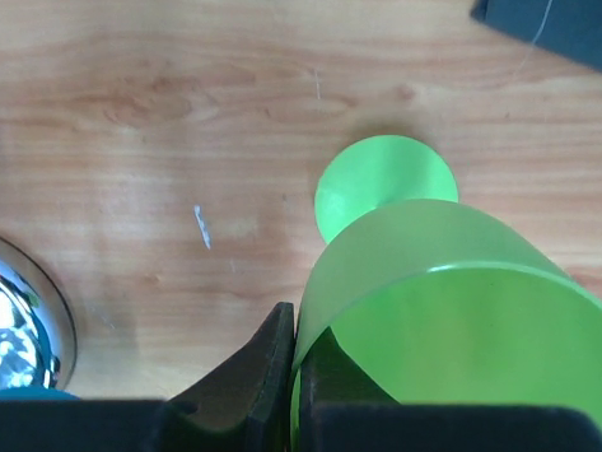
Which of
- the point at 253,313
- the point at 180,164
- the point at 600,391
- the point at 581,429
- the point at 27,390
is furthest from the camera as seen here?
the point at 253,313

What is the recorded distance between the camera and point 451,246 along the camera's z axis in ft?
0.341

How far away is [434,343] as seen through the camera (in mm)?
164

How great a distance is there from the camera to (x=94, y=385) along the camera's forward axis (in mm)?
328

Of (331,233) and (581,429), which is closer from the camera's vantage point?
(581,429)

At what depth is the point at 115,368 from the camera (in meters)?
0.323

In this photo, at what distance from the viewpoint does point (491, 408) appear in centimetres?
3.2

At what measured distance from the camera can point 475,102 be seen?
26.9cm

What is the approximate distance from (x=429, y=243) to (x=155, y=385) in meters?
0.273

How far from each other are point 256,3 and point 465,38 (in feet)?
0.357

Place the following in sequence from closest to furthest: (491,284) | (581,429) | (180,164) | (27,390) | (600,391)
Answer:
(581,429)
(600,391)
(491,284)
(27,390)
(180,164)

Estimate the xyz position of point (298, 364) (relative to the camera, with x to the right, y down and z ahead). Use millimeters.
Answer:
(0, 28, 97)

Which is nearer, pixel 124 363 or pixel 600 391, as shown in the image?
pixel 600 391

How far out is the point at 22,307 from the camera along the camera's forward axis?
28.9cm

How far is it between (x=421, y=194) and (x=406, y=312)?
0.097 m

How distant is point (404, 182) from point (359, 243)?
0.132m

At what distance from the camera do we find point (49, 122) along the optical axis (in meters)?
0.275

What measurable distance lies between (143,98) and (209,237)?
84 mm

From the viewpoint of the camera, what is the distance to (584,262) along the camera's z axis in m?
0.297

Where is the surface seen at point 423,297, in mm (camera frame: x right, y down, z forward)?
(43, 25, 170)

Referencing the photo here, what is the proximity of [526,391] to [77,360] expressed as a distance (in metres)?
0.282

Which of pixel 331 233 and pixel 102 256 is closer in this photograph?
pixel 331 233

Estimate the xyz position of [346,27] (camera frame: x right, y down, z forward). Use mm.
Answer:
(24, -102, 258)
